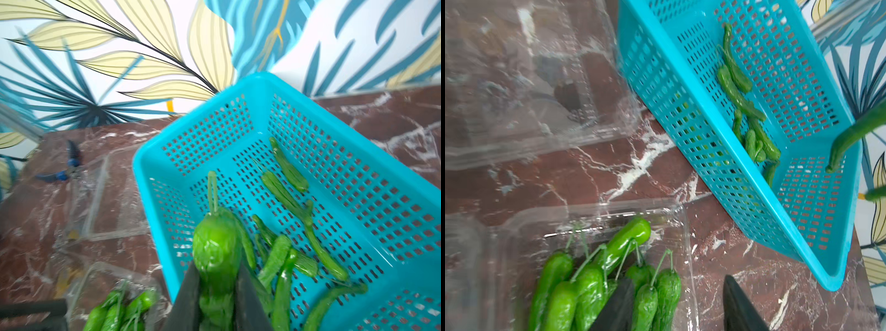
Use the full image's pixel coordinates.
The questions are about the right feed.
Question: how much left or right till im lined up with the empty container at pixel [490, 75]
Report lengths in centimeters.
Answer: Best guess: 15.5 centimeters to the left.

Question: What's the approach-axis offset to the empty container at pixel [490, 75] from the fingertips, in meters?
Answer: The empty container at pixel [490, 75]: 0.125 meters.

